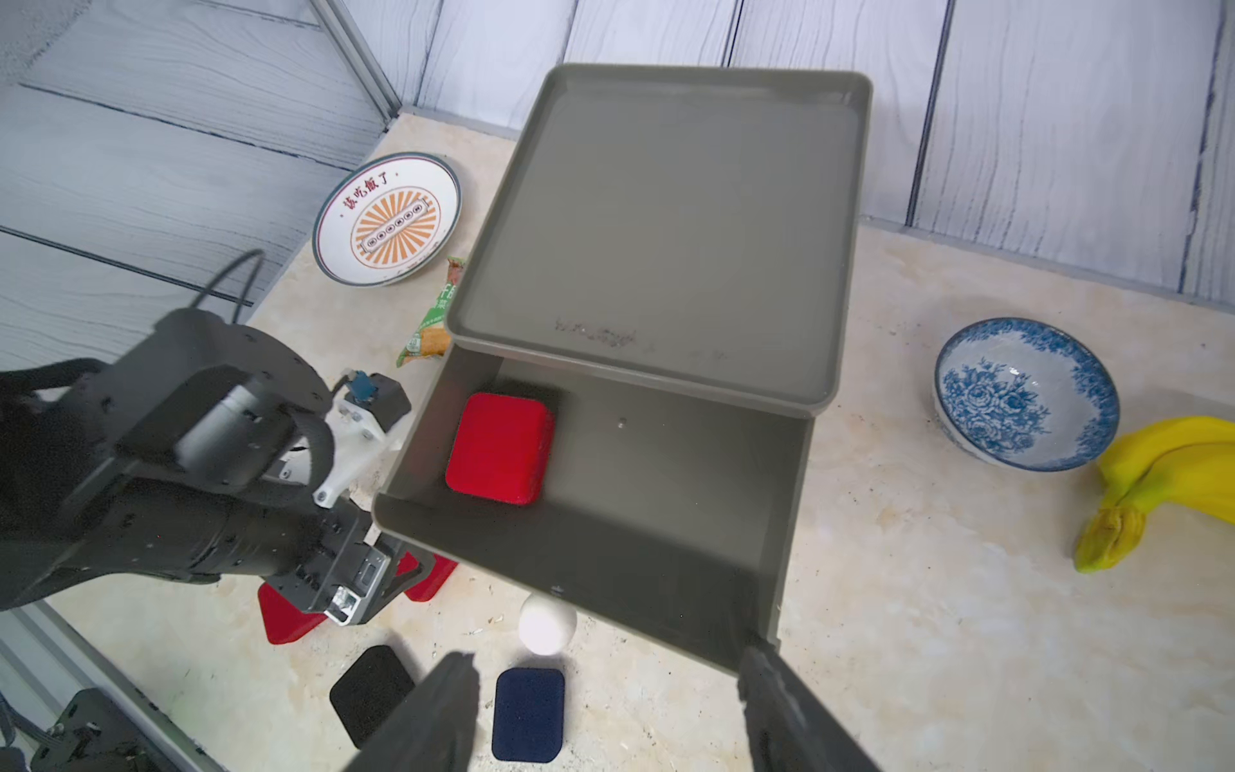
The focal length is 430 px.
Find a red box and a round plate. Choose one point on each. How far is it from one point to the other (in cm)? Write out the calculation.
Red box: pixel (499, 457), depth ~ 24.4 cm
Round plate: pixel (388, 218), depth ~ 55.9 cm
Gap in the image plane ~ 34.2 cm
Depth gap = 55.9 - 24.4 = 31.5 cm
Total distance = sqrt(gap in the image plane**2 + depth gap**2) = sqrt(34.2**2 + 31.5**2) = 46.5 cm
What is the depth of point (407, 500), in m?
0.230
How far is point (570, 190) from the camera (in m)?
0.255
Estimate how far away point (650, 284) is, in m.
0.227
